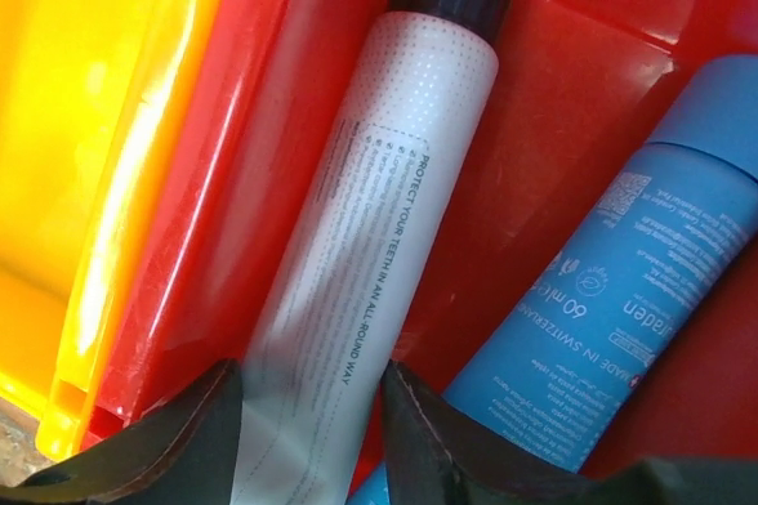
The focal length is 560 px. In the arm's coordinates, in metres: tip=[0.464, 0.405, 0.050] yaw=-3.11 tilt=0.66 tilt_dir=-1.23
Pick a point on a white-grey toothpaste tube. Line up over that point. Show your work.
White-grey toothpaste tube: at (334, 312)
Where the gripper would land: (289, 373)
Error right in the image: about 0.017 m
Error up in the image: about 0.023 m
Image right, in the arm's axes = (cos(yaw), sin(yaw)) = (cos(-3.11), sin(-3.11)) = (-1.000, -0.032)
Image up, in the arm's axes = (-sin(yaw), cos(yaw)) = (0.032, -1.000)
Move = error right * image right + error up * image up = 0.017 * (-1.000, -0.032) + 0.023 * (0.032, -1.000) = (-0.016, -0.024) m
Goal = tip + move = (0.464, 0.405) + (-0.016, -0.024) = (0.448, 0.381) m
Length of the move = sqrt((-0.016)^2 + (-0.024)^2) = 0.029 m
Already lined up (within 0.02 m)? 0.029 >= 0.02, so no
